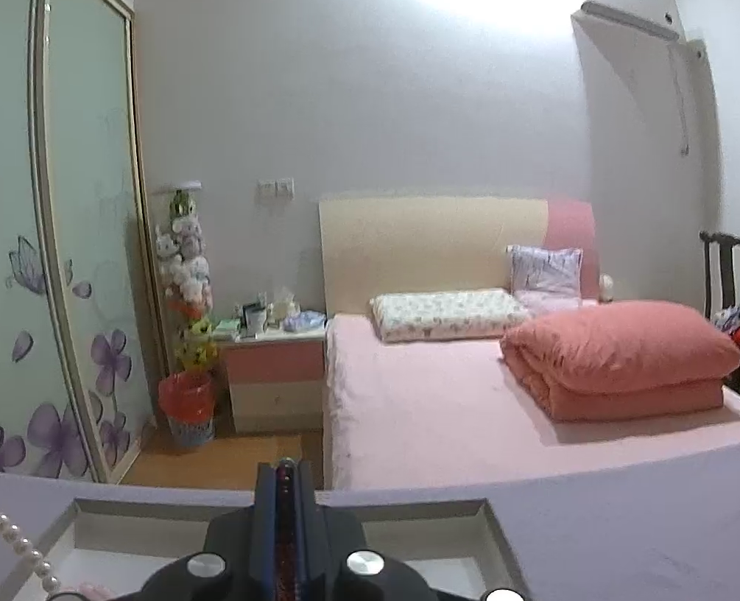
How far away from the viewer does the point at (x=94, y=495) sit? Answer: 33.6 cm.
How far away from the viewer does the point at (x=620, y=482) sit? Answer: 35.5 cm.
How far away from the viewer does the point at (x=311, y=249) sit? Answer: 217.5 cm.
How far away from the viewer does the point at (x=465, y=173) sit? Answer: 218.0 cm.
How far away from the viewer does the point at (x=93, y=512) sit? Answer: 27.8 cm.
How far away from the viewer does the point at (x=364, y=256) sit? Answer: 213.8 cm.
